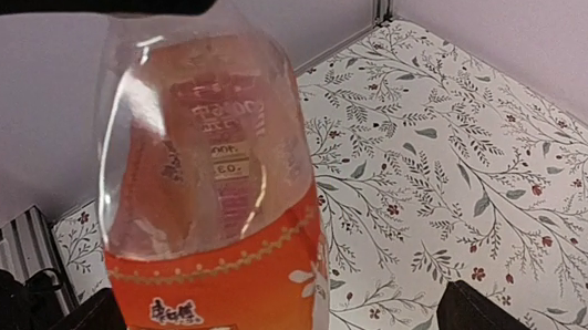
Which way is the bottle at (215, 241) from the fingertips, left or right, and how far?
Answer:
My estimate is 1.2 cm to the left.
